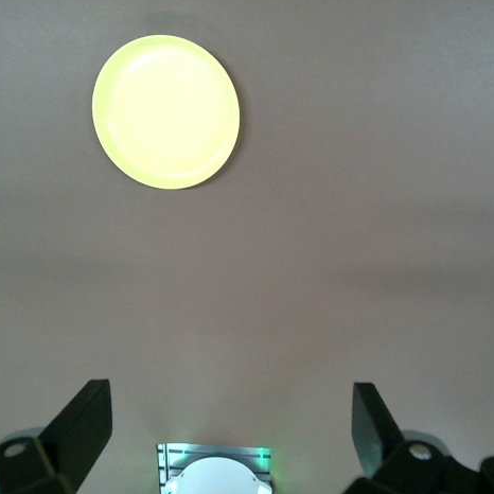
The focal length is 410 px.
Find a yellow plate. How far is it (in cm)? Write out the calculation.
Pixel: (166, 111)
Endpoints: (166, 35), (166, 189)
Span in pixels = 189 − 35 = 154 px
Actual span ≈ 18.7 cm
Distance from the camera = focal length × actual span / span in pixels = 410 × 18.7 / 154 = 49.8 cm
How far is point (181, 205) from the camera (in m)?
0.567
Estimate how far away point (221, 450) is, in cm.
70.3
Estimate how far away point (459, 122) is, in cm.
52.3
